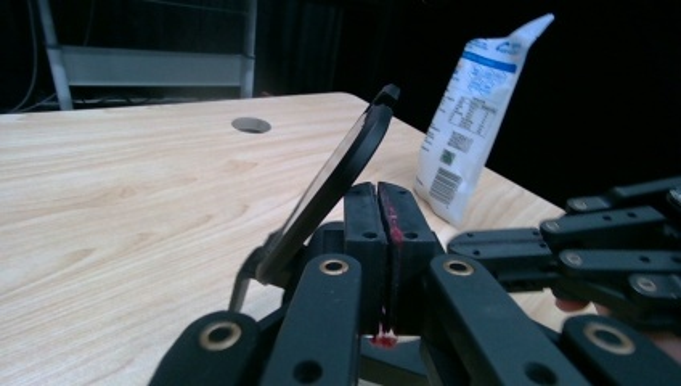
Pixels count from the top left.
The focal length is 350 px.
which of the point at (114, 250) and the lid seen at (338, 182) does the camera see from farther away the point at (114, 250)
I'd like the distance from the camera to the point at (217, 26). 1533 millimeters
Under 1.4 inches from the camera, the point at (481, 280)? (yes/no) no
